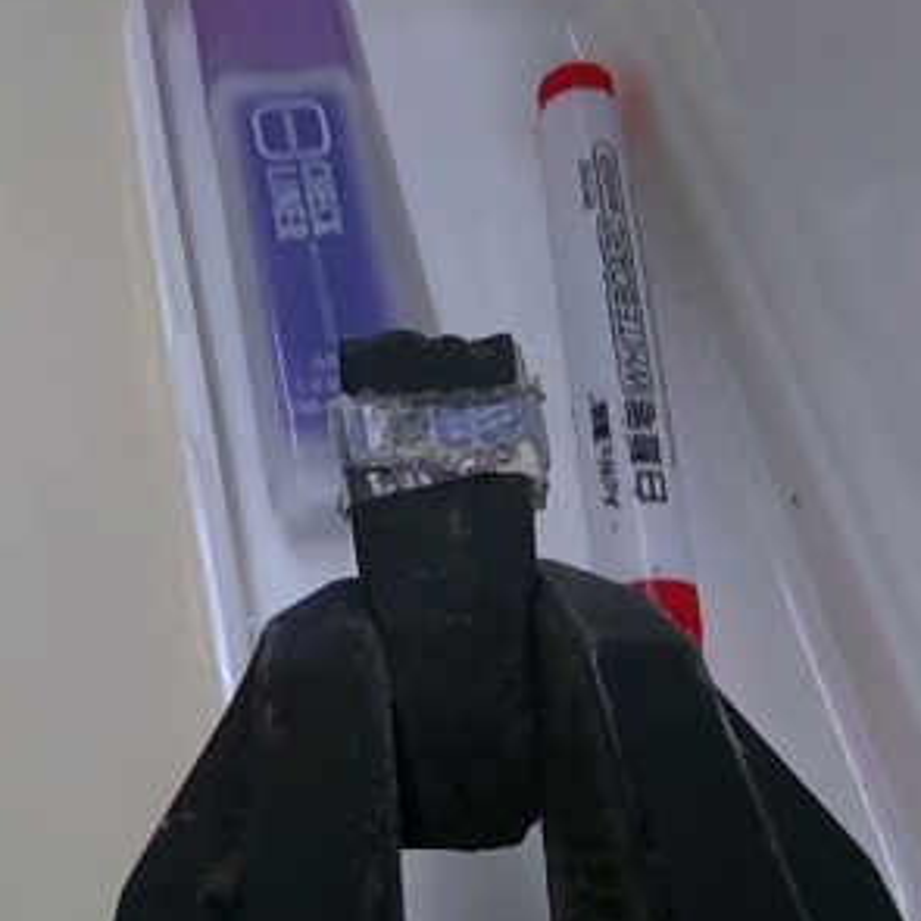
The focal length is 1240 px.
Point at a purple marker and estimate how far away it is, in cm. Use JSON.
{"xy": [323, 248], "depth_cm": 18.8}
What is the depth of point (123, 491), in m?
0.183
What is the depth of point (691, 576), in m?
0.172
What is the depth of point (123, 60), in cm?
22.2
